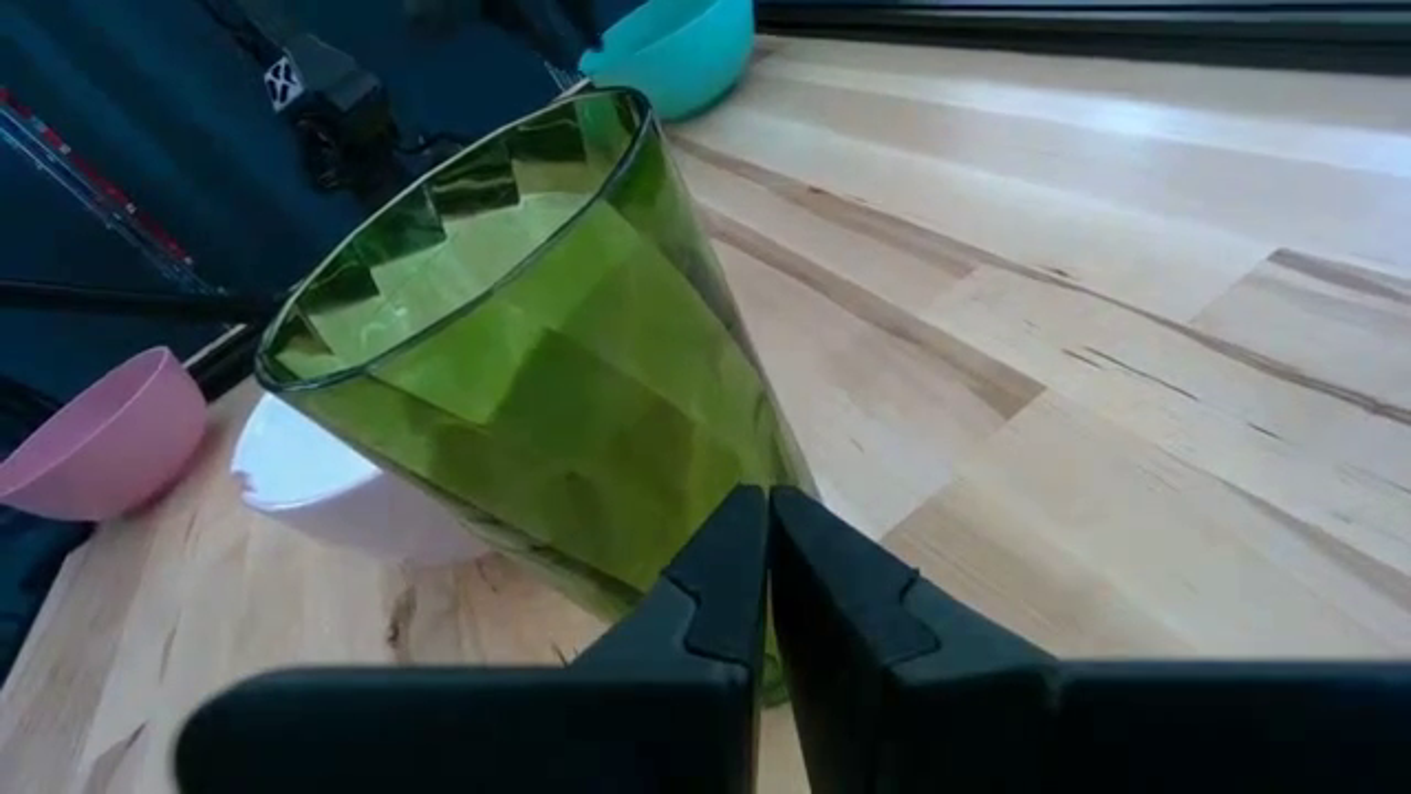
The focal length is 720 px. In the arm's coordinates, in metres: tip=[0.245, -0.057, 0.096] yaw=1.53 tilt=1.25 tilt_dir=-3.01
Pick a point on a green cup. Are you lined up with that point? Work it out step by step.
Green cup: pixel (508, 342)
Going straight down, the gripper lands at: (960, 784)
Offset right in the image ~ -0.028 m
Offset up in the image ~ 0.019 m
Image right, in the arm's axes = (cos(yaw), sin(yaw)) = (cos(1.53), sin(1.53)) = (0.041, 0.999)
Image up, in the arm's axes = (-sin(yaw), cos(yaw)) = (-0.999, 0.041)
Move = offset right * image right + offset up * image up = -0.028 * (0.041, 0.999) + 0.019 * (-0.999, 0.041) = (-0.020, -0.027) m
Target = tip + move = (0.245, -0.057) + (-0.020, -0.027) = (0.225, -0.084) m
Distance to move = sqrt((-0.020)**2 + (-0.027)**2) = 0.034 m
Lined up (within 0.02 m)? 0.034 >= 0.02, so no
